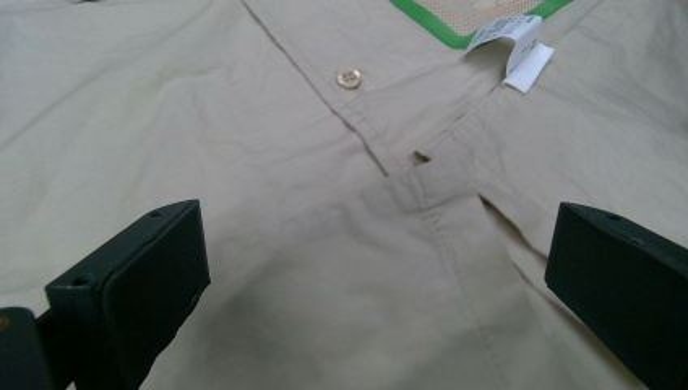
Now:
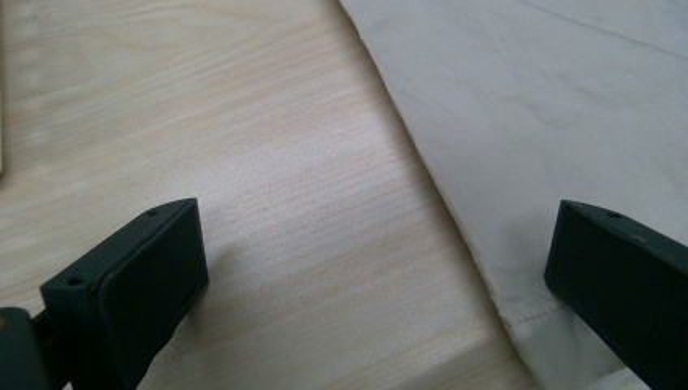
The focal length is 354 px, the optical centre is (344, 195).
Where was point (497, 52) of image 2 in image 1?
out of view
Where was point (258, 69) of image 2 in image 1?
out of view
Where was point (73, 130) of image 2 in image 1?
out of view
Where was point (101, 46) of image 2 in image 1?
out of view
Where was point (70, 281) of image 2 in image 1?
on the gripper
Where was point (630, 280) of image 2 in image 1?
on the gripper
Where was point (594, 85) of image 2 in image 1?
out of view
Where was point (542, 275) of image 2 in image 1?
moved
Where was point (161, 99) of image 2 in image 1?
out of view
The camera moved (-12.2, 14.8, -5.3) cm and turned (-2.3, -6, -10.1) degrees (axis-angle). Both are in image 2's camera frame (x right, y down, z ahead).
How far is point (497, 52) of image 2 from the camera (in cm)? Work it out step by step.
In image 1: out of view, so can't triangulate
Estimated depth ≈ 13.4 cm
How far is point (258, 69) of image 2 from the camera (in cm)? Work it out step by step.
In image 1: out of view, so can't triangulate
Estimated depth ≈ 13.2 cm
